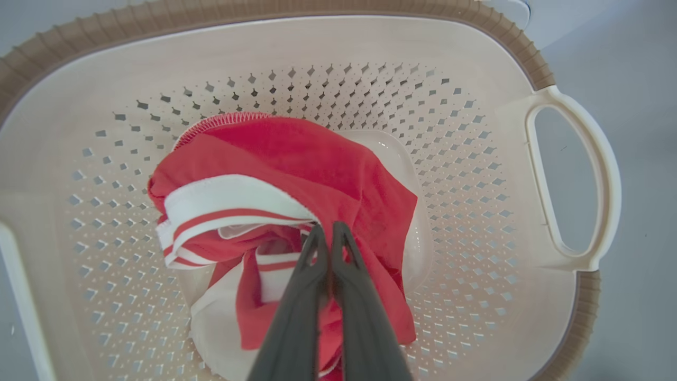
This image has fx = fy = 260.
Query: Could you estimate how far the point at x=275, y=52 is from the camera?
(a) 0.14 m
(b) 0.09 m
Result: (a)
Query: What's the distance from my viewpoint to the point at x=172, y=300?
(a) 0.21 m
(b) 0.09 m
(c) 0.14 m
(d) 0.06 m
Result: (a)
Query: Give me the depth of the point at x=139, y=100.
(a) 0.13 m
(b) 0.27 m
Result: (a)
